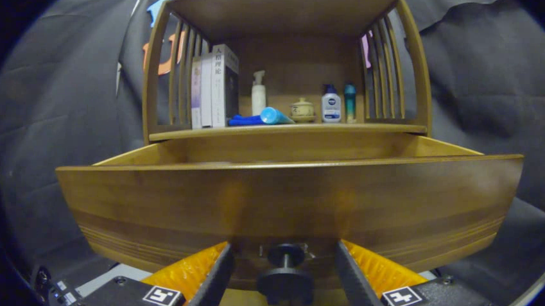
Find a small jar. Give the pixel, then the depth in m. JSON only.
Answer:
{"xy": [302, 110], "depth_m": 0.591}

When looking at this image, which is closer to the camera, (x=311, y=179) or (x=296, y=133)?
(x=311, y=179)

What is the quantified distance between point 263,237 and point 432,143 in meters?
0.294

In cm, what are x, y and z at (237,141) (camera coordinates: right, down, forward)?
(-6.5, -2.5, 38.3)

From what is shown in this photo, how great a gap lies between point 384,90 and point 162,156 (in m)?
0.561

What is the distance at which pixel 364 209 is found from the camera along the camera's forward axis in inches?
4.71

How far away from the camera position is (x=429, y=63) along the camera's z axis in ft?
2.292

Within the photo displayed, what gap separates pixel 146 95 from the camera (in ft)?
1.093

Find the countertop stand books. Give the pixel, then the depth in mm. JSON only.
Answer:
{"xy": [214, 87], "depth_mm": 516}

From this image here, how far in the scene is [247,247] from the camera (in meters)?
0.133

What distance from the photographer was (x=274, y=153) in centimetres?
38.6

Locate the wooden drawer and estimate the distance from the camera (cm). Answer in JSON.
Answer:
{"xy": [289, 203], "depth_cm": 12.1}

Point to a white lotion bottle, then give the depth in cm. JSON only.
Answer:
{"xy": [330, 104], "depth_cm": 61.7}

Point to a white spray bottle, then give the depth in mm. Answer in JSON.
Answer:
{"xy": [258, 94], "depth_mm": 617}

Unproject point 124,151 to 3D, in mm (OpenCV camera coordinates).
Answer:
(-883, -24, 995)

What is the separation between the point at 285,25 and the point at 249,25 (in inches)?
4.52

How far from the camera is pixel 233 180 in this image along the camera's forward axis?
120 millimetres

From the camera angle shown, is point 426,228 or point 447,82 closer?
point 426,228

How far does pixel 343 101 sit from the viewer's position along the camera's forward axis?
0.643 m

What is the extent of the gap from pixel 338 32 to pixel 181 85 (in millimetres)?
535

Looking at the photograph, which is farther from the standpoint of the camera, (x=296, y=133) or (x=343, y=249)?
(x=296, y=133)

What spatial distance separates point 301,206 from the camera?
122 millimetres
